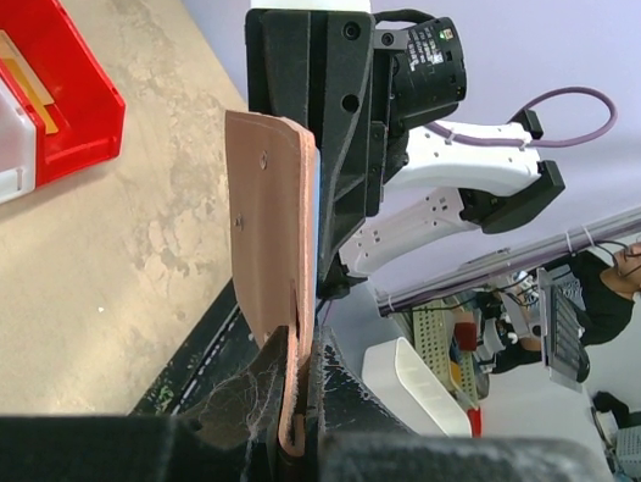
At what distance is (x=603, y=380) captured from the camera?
9.854ft

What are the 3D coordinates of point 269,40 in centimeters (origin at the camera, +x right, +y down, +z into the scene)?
(-2.3, -8.9, 21.5)

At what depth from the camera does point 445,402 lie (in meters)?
1.020

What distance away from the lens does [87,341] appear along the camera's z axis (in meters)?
0.475

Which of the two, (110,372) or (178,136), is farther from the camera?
(178,136)

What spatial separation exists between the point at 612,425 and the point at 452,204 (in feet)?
10.610

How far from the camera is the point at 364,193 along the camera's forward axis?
24.9 cm

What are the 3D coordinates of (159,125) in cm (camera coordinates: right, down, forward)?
(-23.0, -16.4, 68.4)

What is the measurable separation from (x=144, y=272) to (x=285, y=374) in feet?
1.658

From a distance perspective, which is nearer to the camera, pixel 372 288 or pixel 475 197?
pixel 475 197

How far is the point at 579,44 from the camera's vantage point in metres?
0.755

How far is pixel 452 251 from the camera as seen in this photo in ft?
3.295

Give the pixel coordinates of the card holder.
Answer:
(268, 230)

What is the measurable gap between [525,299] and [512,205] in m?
0.563

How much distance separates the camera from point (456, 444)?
0.032m

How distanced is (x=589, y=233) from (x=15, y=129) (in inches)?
35.55

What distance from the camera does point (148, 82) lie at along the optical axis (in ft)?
2.287

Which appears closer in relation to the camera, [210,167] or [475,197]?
[475,197]
